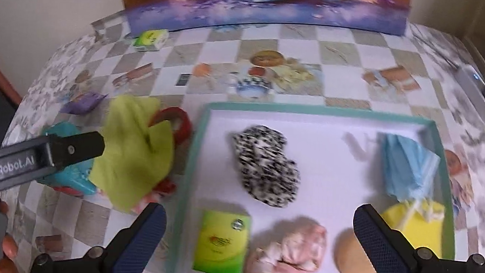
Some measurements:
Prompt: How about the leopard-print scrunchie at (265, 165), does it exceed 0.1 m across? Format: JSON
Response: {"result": false}

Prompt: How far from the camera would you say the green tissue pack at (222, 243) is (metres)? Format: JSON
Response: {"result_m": 0.191}

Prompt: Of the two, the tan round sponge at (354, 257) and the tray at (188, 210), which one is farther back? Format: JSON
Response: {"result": "tray"}

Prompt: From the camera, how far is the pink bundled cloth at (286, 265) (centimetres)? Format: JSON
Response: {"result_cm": 17.7}

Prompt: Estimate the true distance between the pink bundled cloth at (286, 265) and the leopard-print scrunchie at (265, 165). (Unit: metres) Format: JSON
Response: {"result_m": 0.096}

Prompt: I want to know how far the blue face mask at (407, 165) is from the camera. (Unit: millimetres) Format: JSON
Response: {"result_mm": 192}

